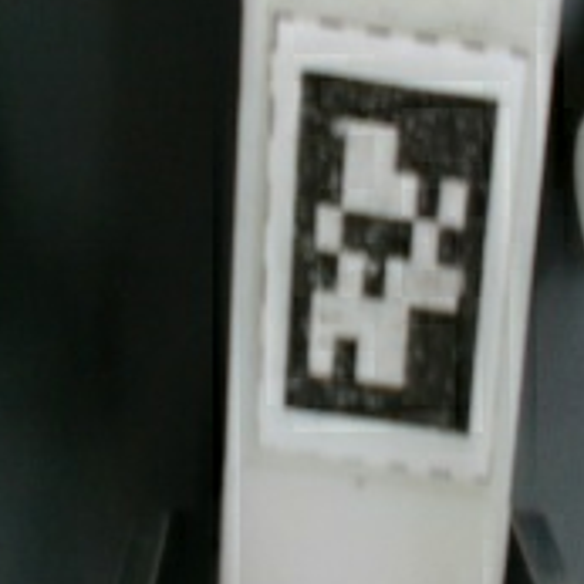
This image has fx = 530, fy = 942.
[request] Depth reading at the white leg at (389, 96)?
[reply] 52 mm from the camera.
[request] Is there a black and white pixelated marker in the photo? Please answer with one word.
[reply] Yes
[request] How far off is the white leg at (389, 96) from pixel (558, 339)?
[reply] 51 mm
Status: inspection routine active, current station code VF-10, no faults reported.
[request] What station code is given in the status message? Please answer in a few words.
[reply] Station code VF-10
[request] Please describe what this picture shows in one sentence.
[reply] The picture shows a slightly blurry close-up of a black and white square-patterned marker on a white label, attached to a pale upright strip against a dark background.
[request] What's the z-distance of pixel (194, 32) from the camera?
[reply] About 77 mm.
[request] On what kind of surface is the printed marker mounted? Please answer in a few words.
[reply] A pale, upright post or panel
